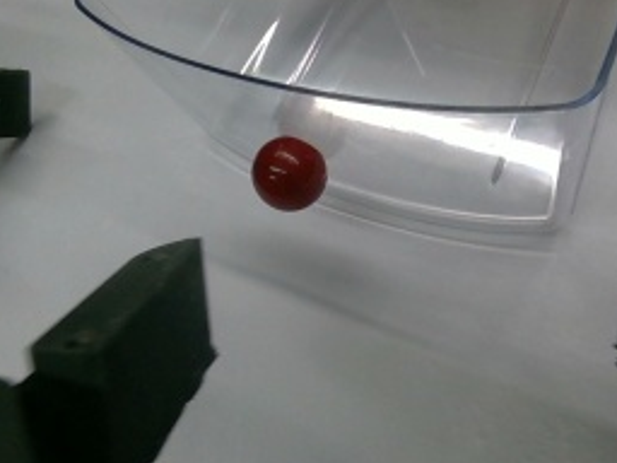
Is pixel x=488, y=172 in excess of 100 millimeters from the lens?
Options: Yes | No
Yes
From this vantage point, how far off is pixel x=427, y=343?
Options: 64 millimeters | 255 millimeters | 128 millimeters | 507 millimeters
128 millimeters
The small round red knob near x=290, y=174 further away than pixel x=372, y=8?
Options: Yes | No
No
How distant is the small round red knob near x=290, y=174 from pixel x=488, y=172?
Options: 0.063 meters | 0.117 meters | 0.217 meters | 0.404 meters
0.063 meters
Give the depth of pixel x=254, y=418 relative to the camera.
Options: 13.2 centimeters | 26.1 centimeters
13.2 centimeters
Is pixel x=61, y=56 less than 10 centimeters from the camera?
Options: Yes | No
No
